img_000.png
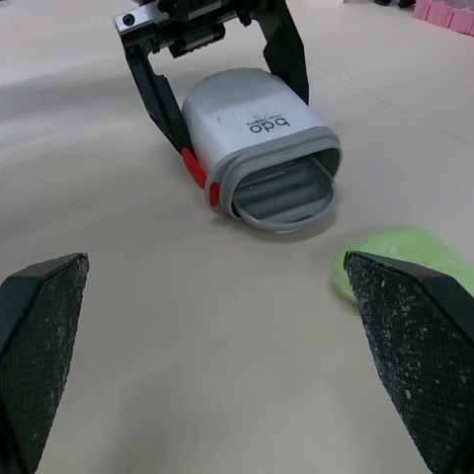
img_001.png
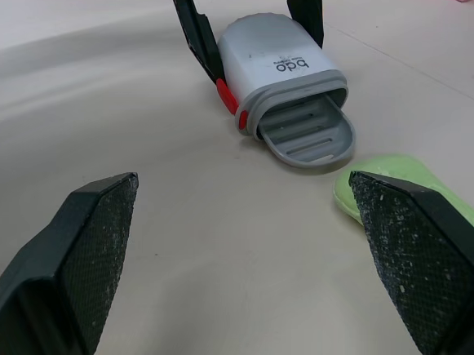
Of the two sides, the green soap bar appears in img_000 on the right.
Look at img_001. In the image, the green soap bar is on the right.
